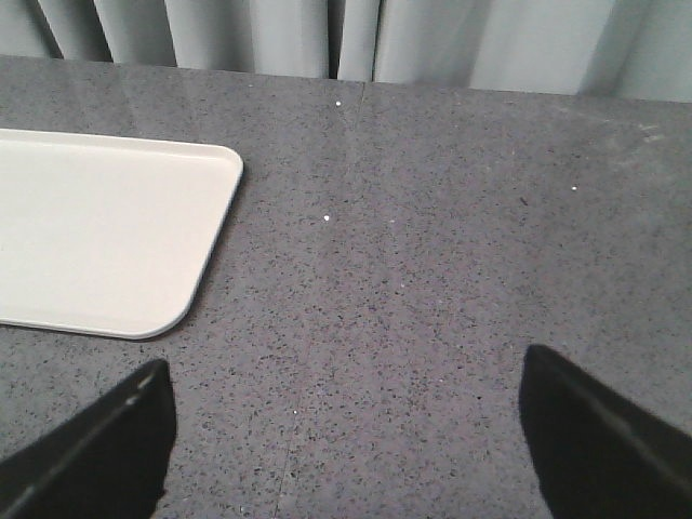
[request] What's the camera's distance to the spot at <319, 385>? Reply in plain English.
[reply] The spot at <319, 385> lies at roughly 363 millimeters from the camera.
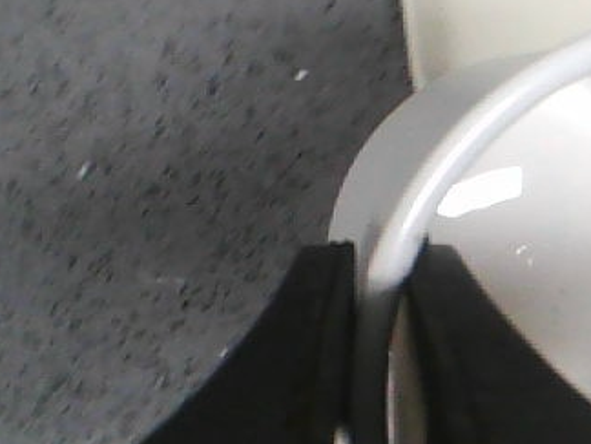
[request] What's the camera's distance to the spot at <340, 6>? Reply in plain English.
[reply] The spot at <340, 6> lies at roughly 279 millimeters from the camera.
